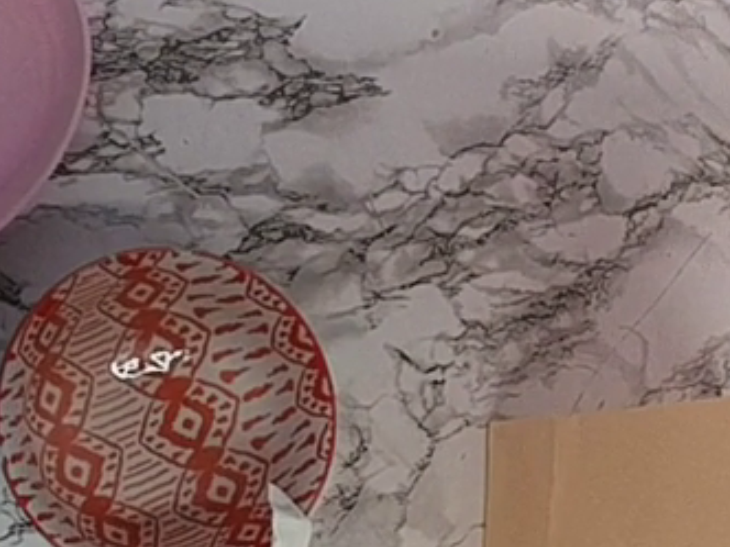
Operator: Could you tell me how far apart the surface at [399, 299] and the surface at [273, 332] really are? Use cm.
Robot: Roughly 9.2 centimetres.
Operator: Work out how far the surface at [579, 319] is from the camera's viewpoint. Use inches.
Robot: Looks like 15.4 inches.
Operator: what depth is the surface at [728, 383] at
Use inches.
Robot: 17.1 inches, roughly.
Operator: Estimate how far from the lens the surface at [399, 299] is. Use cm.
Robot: Roughly 34.8 centimetres from the viewpoint.
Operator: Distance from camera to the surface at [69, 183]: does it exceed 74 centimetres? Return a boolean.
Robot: false
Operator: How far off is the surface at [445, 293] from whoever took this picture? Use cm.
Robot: The camera is 35.9 centimetres from the surface at [445, 293].
